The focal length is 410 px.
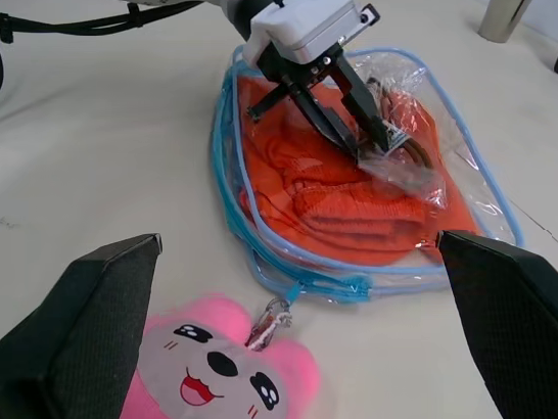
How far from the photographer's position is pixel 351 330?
234 millimetres

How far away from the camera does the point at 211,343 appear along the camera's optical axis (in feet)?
0.544

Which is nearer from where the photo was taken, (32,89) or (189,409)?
(189,409)

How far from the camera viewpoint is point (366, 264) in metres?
0.252

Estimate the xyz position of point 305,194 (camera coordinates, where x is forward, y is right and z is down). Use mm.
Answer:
(262, 17, -10)

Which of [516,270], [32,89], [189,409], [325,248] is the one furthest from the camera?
[32,89]

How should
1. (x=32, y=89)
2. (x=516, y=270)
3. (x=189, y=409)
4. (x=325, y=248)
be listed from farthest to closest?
(x=32, y=89) → (x=325, y=248) → (x=189, y=409) → (x=516, y=270)

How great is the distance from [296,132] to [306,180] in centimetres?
4.6

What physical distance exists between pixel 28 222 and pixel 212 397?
7.47 inches

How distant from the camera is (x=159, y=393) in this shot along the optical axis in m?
0.141

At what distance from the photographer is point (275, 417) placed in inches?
5.88

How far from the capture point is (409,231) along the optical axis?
0.874 feet

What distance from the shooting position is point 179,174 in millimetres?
311

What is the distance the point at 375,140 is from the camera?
0.280m

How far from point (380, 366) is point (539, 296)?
6.81 inches

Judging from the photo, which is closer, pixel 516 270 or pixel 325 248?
pixel 516 270

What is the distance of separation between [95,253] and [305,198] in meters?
0.185

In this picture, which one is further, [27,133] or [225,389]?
[27,133]

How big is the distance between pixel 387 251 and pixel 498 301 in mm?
188

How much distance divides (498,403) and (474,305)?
1.9cm

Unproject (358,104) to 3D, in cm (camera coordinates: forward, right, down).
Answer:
(26.5, 5.2, -6.9)

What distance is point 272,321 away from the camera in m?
0.213

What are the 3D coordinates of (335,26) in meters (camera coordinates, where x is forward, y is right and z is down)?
(0.217, 0.031, -0.100)
